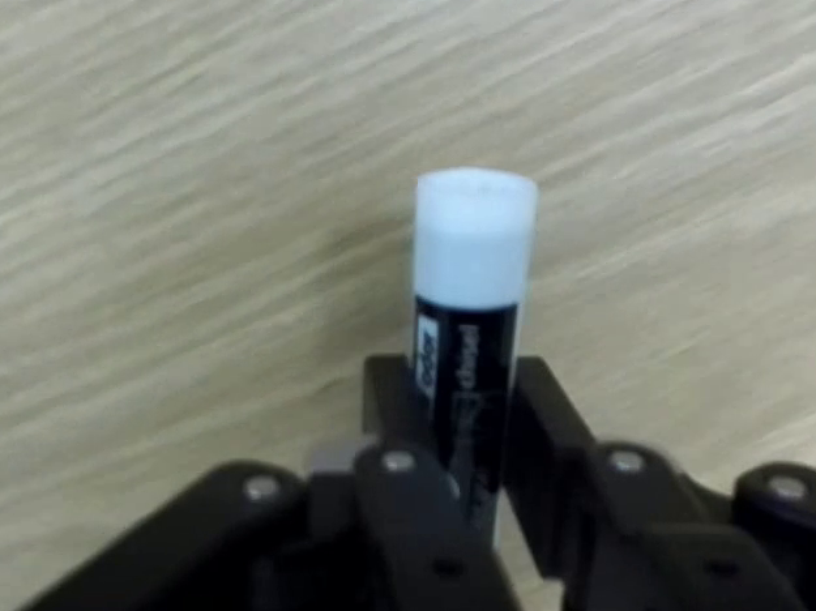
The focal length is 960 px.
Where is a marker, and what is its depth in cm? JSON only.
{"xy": [477, 201], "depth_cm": 15.0}
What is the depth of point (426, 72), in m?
0.177
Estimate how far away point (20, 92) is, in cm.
17.6
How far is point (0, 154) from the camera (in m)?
0.179
